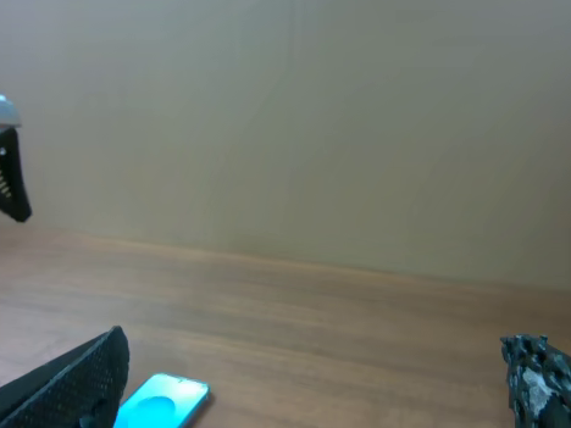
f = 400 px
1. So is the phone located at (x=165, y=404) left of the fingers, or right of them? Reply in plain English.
With respect to the fingers, the phone located at (x=165, y=404) is located on the left.
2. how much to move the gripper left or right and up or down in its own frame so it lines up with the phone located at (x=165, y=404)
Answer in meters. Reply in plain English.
In gripper coordinates, pointing the fingers straight at the phone located at (x=165, y=404) calls for a shift of 0.143 metres left and 0.243 metres down.
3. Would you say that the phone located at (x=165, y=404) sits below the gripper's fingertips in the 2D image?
Yes.
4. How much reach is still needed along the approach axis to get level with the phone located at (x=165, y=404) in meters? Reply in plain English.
Along the tool axis, the phone located at (x=165, y=404) sits beyond the tool tip by 0.180 metres.
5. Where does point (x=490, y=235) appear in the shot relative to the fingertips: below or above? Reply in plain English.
In the shot, point (x=490, y=235) is above the fingertips.
